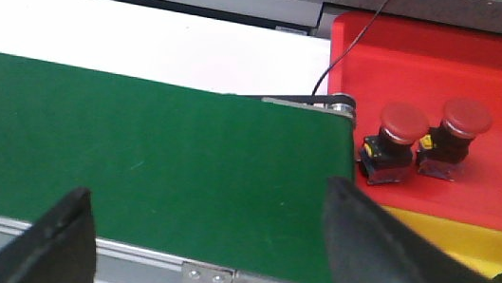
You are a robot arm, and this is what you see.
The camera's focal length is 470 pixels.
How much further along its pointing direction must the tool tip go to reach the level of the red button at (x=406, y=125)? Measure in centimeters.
24.6 centimeters
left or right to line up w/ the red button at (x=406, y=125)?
right
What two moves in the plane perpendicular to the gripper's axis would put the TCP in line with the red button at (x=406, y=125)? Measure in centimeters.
right by 15.8 centimeters, then down by 8.8 centimeters
